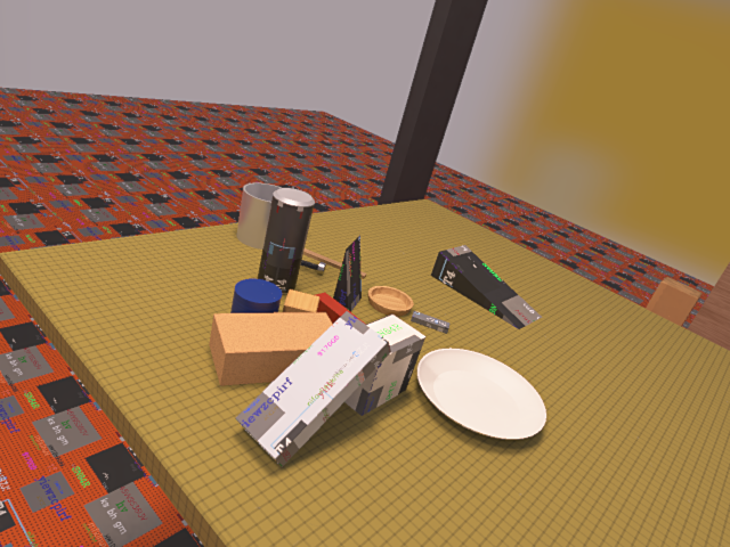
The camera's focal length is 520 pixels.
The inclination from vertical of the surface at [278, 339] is 90 degrees.
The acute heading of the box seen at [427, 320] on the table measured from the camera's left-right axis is 14 degrees.
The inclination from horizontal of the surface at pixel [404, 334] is 0 degrees.
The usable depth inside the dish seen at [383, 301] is 0.009 m.
